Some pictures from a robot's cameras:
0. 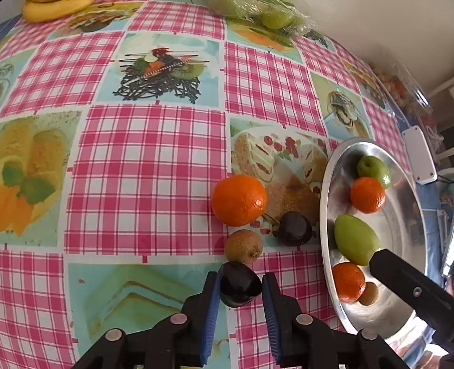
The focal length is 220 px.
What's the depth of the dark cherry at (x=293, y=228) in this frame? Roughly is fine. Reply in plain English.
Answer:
About 16 centimeters from the camera.
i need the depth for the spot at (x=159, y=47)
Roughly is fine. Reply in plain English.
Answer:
20 centimeters or so.
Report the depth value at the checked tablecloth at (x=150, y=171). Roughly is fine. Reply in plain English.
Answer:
16 centimeters.
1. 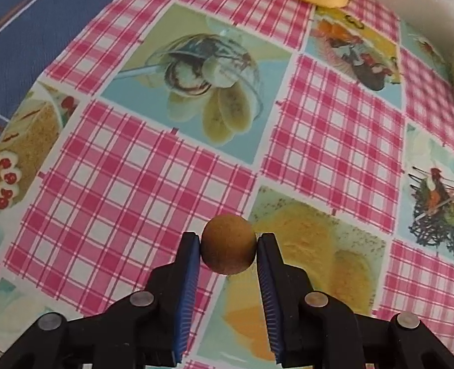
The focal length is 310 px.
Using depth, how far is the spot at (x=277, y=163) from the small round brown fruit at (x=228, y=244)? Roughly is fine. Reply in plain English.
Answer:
About 11 centimeters apart.
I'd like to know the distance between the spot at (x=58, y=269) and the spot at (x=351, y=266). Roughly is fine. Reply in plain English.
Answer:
I get 19 centimeters.
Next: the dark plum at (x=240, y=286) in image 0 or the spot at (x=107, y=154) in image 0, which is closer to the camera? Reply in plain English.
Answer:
The dark plum at (x=240, y=286) in image 0, by the look of it.
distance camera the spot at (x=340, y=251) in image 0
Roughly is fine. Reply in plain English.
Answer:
Its depth is about 17 centimeters.
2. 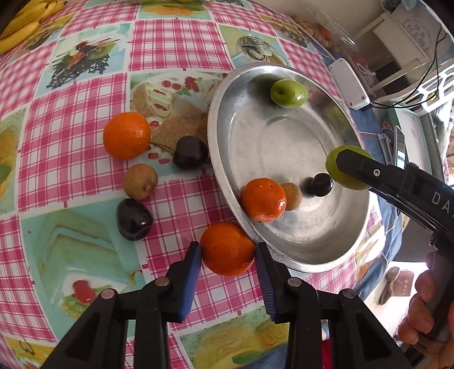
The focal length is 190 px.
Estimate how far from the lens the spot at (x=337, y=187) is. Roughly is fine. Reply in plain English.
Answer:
Depth: 22 centimeters.
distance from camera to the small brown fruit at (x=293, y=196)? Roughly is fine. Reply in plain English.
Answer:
Around 16 centimeters.
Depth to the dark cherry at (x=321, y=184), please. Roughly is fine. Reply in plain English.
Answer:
It's 18 centimeters away.
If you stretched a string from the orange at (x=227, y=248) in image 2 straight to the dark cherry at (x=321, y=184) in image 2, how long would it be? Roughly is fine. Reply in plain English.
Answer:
Roughly 13 centimeters in a straight line.
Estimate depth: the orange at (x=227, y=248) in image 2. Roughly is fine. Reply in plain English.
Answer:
Depth: 11 centimeters.
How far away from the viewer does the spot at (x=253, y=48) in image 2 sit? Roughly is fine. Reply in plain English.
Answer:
It's about 23 centimeters away.
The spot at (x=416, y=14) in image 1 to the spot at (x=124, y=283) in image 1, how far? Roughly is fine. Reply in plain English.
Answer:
Approximately 48 centimeters.
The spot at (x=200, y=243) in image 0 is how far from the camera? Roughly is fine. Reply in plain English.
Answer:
15 centimeters.
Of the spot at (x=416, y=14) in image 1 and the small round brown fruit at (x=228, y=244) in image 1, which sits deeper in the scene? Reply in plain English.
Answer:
The spot at (x=416, y=14) in image 1 is more distant.
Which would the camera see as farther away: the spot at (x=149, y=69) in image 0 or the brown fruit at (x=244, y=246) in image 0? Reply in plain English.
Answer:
That would be the spot at (x=149, y=69) in image 0.
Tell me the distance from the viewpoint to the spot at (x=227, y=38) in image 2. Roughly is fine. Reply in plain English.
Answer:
Estimated at 21 centimeters.
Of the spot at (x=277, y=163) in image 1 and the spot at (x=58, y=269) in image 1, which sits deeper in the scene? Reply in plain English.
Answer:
Probably the spot at (x=277, y=163) in image 1.
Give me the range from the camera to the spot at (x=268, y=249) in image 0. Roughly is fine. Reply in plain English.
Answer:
Somewhere near 16 centimeters.
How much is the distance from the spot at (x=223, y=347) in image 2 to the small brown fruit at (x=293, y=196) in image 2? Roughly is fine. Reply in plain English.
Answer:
It comes to 16 centimeters.
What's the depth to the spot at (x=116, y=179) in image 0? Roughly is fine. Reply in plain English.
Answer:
I'd say 14 centimeters.
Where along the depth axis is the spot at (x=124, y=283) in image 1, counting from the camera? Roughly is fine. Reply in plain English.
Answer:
The spot at (x=124, y=283) in image 1 sits about 16 centimeters away.
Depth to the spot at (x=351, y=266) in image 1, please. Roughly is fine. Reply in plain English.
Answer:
Approximately 20 centimeters.
